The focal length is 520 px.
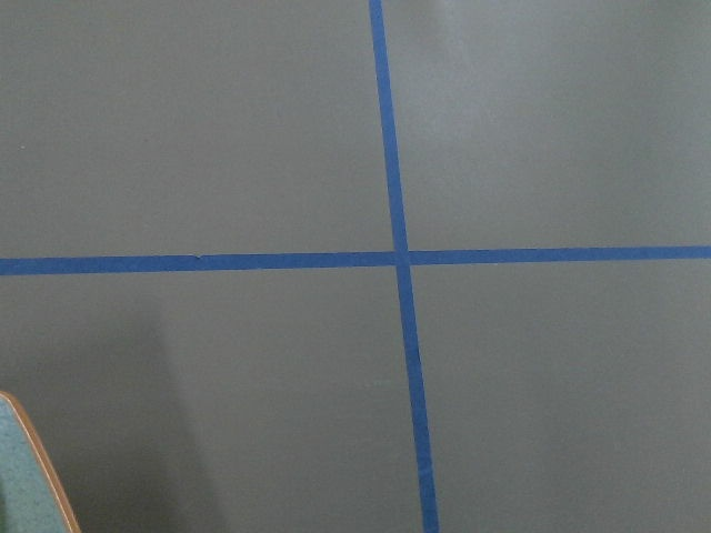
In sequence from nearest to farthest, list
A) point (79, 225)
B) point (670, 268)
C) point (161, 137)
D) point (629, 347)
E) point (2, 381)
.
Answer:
point (2, 381)
point (79, 225)
point (161, 137)
point (629, 347)
point (670, 268)

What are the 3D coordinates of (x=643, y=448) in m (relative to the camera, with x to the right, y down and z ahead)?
(0.202, 0.126, 0.361)

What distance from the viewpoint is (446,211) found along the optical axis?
0.369m

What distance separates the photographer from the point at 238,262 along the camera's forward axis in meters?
0.326

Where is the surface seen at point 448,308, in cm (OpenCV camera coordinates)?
(6.3, 2.7, 35.1)

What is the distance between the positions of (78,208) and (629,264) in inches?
15.25

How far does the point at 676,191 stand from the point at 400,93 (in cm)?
24.2

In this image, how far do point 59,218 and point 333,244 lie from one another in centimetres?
16.7

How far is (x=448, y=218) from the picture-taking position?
368mm

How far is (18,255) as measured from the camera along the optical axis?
0.297 metres

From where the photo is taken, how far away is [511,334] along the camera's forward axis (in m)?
0.358

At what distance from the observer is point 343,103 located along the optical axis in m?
0.370

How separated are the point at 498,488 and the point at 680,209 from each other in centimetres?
27.1

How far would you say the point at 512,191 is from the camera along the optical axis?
38.6cm

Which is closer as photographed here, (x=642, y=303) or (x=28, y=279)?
(x=28, y=279)

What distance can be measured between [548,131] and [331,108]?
0.173 meters

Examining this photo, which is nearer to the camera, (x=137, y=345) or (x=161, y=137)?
(x=137, y=345)

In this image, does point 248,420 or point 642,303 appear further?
point 642,303

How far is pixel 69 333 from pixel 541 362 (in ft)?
0.986

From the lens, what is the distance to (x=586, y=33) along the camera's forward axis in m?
0.440

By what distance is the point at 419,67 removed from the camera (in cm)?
39.3

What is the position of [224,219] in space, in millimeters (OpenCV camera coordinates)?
(-84, -32, 330)

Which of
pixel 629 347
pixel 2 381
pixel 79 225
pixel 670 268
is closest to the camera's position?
pixel 2 381
